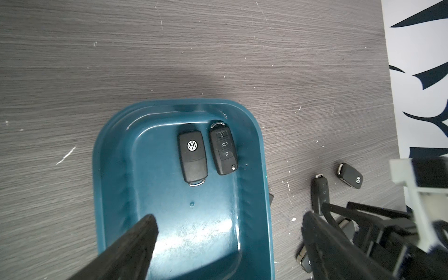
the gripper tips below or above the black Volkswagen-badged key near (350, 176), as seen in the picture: below
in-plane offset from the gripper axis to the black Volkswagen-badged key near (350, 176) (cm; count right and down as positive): (+25.9, +13.1)
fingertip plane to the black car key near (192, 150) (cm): 10.6
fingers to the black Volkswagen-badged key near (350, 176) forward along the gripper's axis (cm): 19.3
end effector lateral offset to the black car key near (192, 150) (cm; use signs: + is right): -4.4
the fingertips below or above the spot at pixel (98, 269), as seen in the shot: above
